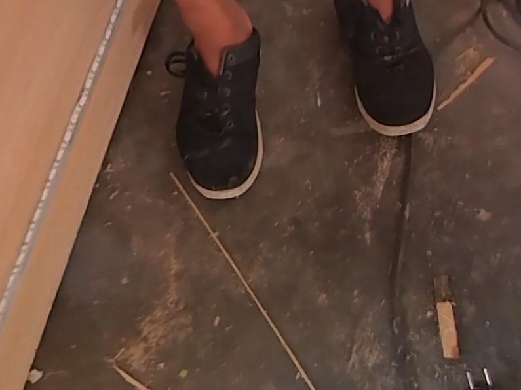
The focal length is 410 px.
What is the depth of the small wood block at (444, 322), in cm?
47.1
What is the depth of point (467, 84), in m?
0.569
